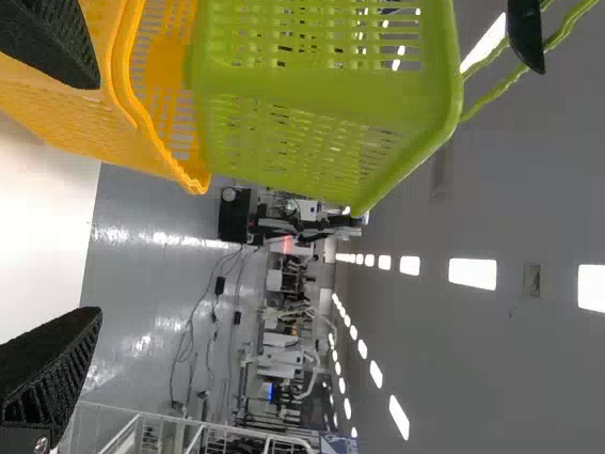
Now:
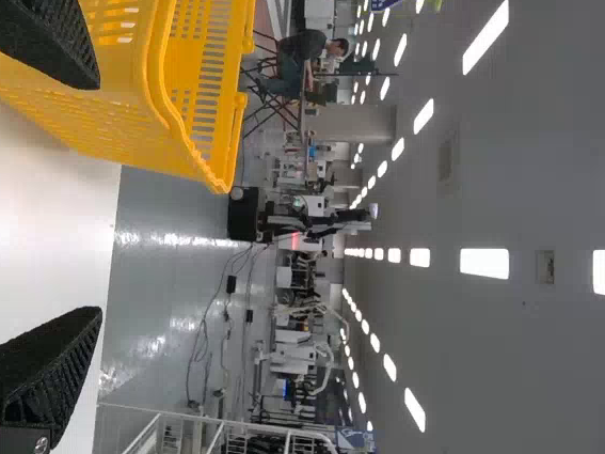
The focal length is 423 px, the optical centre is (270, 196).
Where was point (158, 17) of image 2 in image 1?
[127, 13]
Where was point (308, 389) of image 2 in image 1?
[294, 393]
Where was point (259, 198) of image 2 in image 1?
[251, 200]
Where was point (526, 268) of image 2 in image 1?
[513, 280]
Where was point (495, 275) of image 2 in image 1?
[483, 285]
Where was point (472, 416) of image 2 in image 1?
[455, 425]
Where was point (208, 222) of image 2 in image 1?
[199, 223]
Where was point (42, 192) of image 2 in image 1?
[13, 187]
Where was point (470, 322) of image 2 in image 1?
[456, 331]
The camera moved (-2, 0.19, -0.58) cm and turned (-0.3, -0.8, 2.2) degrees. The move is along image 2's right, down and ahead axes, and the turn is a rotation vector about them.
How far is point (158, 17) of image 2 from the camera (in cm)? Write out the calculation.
Same point in image 1: (127, 13)
Lens distortion: small
Without the rotation = (127, 13) rotated by (0.3, 0.8, -2.2) degrees = (126, 17)
Shift in x = 126 - 158 = -32 px
Pixels from centre = 126 - 270 = -144 px
Depth = (focal length * move right - pixels from centre * move ahead) / shift = (423 * (-2) - (-144) * (-0.58)) / (-32) = (-846 - 83.52) / (-32) = -929.52 / (-32) = 29.0 cm
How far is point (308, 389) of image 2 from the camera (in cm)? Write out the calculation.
Same point in image 1: (294, 393)
Lens distortion: small
Without the rotation = (294, 393) rotated by (0.3, 0.8, -2.2) degrees = (307, 389)
Shift in x = 307 - 308 = -1 px, too small to triangulate
Estimated depth ~ 758.9 cm
